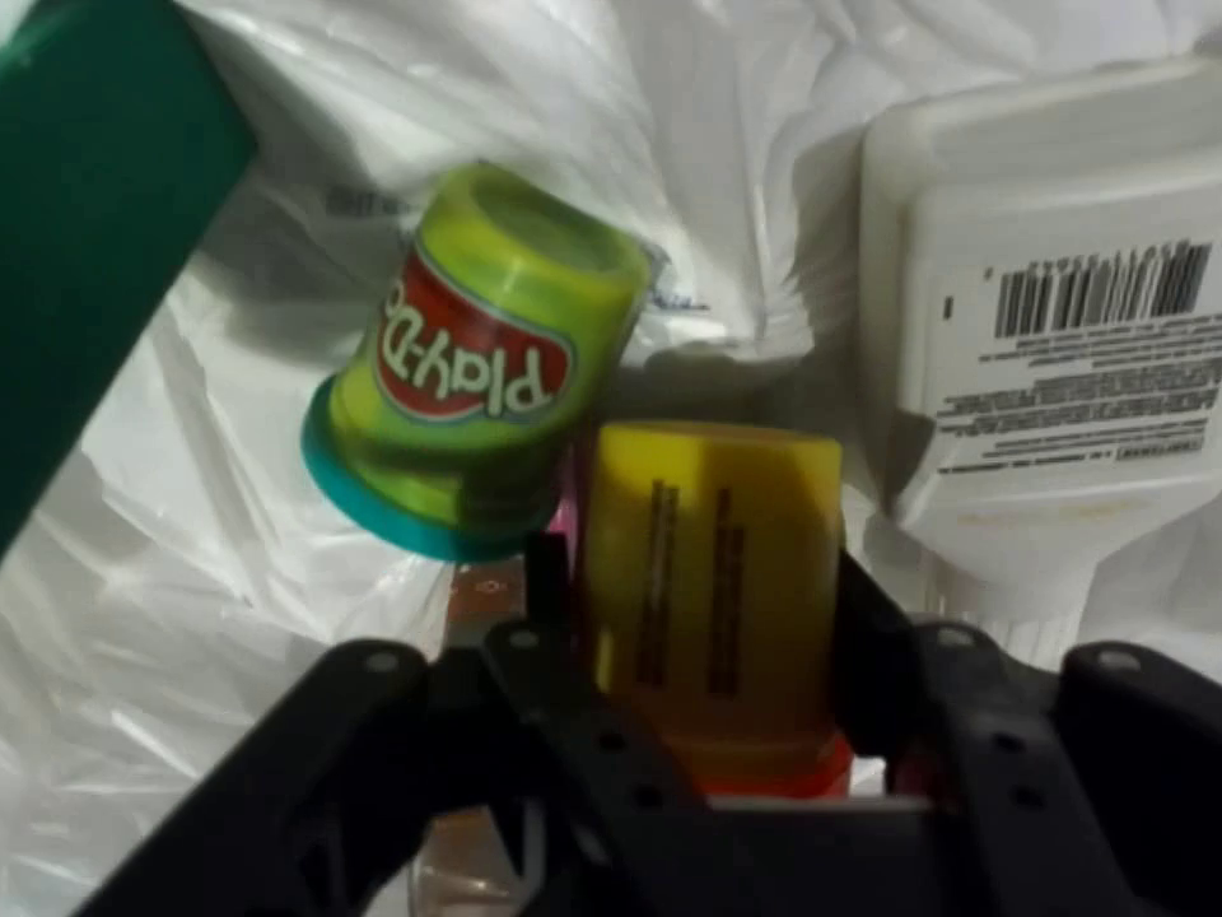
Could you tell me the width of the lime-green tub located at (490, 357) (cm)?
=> About 3.8 centimetres, judging by the image.
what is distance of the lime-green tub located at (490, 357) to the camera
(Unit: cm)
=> That's 14.4 centimetres.
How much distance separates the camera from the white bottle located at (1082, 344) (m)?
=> Roughly 0.143 metres from the viewpoint.
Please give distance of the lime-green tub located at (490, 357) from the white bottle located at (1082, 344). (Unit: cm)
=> The distance is about 9.0 centimetres.
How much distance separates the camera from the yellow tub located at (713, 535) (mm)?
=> The yellow tub located at (713, 535) sits about 139 millimetres away.
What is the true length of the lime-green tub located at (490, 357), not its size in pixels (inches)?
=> I make the lime-green tub located at (490, 357) about 2.5 inches.
